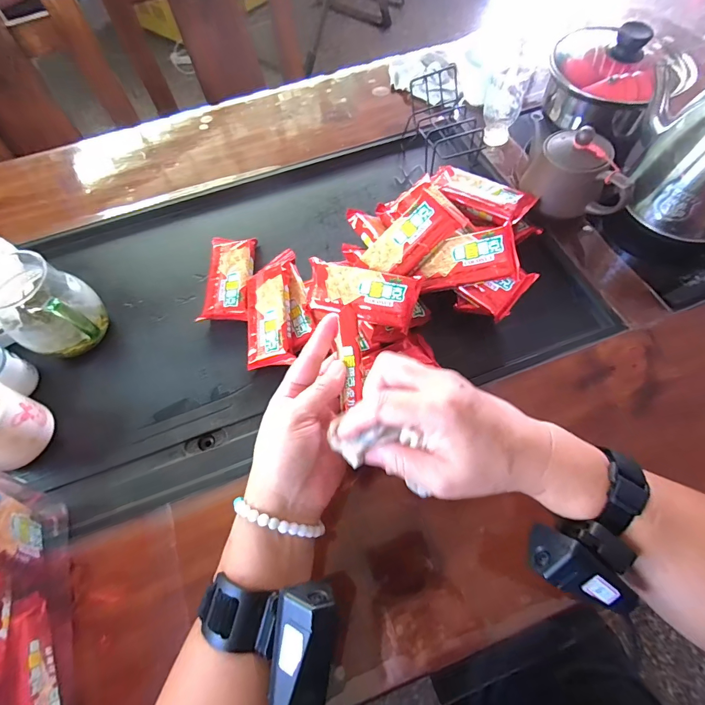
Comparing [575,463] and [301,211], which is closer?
[575,463]

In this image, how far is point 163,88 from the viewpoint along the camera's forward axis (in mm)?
942

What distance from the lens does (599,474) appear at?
250 millimetres

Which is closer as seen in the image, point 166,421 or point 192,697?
point 192,697

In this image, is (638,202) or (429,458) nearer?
(429,458)

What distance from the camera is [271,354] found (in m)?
0.395

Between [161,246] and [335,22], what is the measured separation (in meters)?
2.480

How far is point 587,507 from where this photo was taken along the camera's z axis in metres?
0.246

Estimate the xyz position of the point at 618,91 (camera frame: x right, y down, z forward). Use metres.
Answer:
(0.313, -0.306, 0.451)

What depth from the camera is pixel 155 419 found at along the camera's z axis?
15.59 inches

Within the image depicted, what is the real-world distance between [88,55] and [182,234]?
0.581 meters

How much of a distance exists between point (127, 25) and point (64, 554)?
41.39 inches

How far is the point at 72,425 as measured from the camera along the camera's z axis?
15.72 inches

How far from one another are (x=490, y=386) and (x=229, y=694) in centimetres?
30.2

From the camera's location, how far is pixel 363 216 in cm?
46.2

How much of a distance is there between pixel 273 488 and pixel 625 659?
0.490 m

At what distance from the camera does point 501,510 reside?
1.206 ft

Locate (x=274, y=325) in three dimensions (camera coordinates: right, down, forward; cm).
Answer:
(-8.1, -2.9, 40.3)

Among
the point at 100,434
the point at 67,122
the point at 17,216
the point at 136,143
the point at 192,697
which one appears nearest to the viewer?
the point at 192,697

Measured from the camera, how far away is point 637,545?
0.248 metres

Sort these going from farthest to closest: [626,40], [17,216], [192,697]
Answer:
[17,216]
[626,40]
[192,697]

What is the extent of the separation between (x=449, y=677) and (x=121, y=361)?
2.096ft

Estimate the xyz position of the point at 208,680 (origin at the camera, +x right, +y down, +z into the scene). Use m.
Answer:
(-0.085, 0.195, 0.229)
